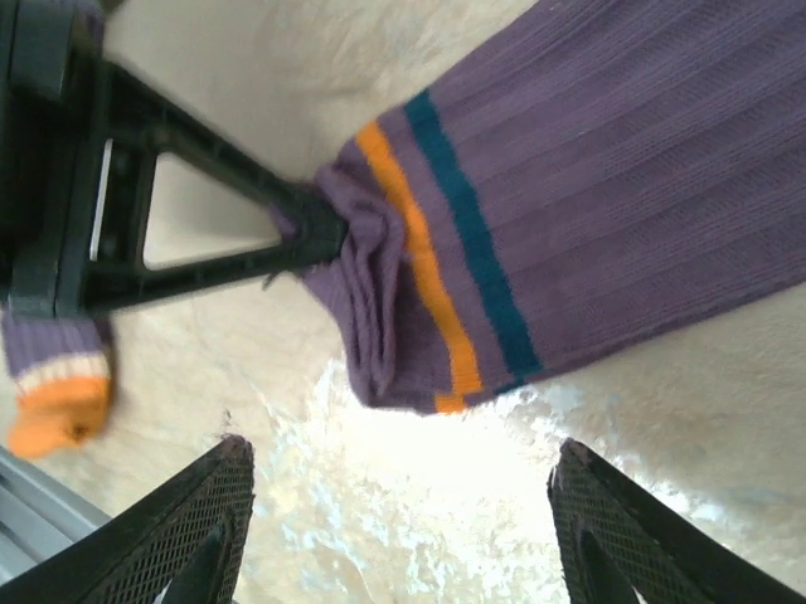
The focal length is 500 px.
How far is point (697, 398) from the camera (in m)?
0.125
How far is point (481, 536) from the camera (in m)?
0.154
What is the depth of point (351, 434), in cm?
17.8
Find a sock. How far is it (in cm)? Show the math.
Location: (588, 191)
Endpoints: (510, 25), (632, 344)
Apparent size = √((632 - 510)² + (344 - 25)²) = 342 px
Physical size ≈ 9.9 cm
Distance from the camera = focal length × physical size / apparent size = 500 × 9.9 / 342 = 14.5 cm
